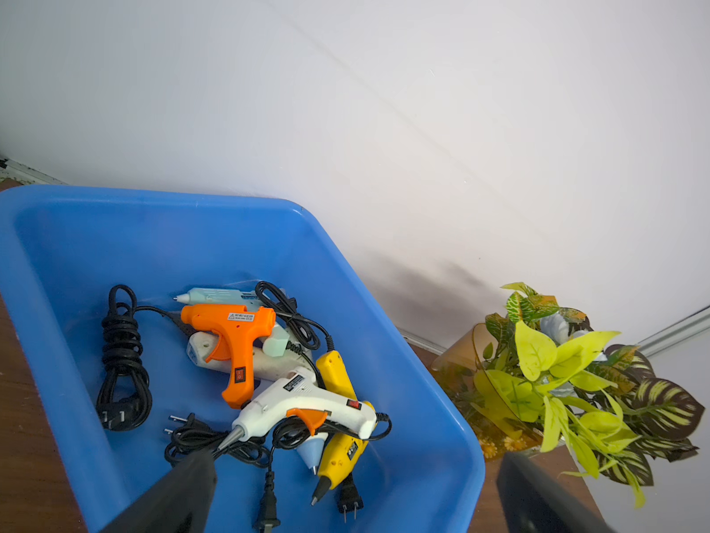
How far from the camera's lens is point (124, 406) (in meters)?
0.23

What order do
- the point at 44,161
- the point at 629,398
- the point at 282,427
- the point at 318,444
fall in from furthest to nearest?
1. the point at 44,161
2. the point at 629,398
3. the point at 318,444
4. the point at 282,427

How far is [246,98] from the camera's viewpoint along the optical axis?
34.6cm

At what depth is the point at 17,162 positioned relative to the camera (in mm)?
368

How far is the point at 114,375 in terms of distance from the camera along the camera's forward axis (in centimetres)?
25.4

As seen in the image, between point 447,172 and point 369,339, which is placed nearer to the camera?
point 369,339

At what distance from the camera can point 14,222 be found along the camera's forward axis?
0.20 m

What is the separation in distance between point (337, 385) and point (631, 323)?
692 mm

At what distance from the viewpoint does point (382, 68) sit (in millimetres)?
337

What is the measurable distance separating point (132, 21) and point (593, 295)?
2.575ft

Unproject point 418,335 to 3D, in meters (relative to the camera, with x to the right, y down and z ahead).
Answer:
(0.136, 0.141, 0.640)

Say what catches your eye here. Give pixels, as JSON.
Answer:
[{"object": "blue storage box", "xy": [130, 193]}]

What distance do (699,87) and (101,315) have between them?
2.303 feet

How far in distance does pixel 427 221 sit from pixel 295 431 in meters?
0.33

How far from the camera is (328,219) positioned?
0.45 metres

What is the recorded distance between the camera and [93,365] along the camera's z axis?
26.8 centimetres

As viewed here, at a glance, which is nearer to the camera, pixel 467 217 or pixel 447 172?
pixel 447 172

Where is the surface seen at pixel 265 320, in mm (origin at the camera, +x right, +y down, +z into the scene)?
(-101, 57, 329)
